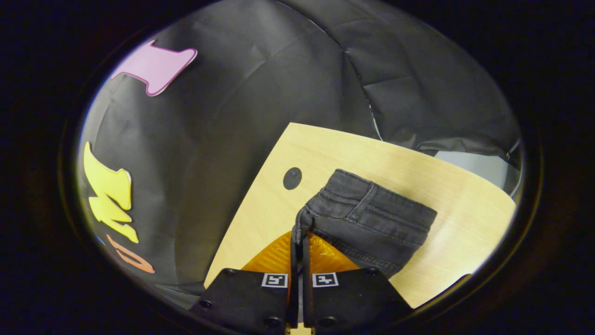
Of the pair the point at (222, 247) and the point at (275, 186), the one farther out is the point at (222, 247).
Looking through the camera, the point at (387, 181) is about 18.9 cm away.
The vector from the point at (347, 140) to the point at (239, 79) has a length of 31.8 cm.
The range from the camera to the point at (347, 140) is 27.0 cm.
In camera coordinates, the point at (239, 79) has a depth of 29.5 cm.
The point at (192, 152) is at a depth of 30.0 cm.
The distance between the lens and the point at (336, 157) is 27.0 cm.
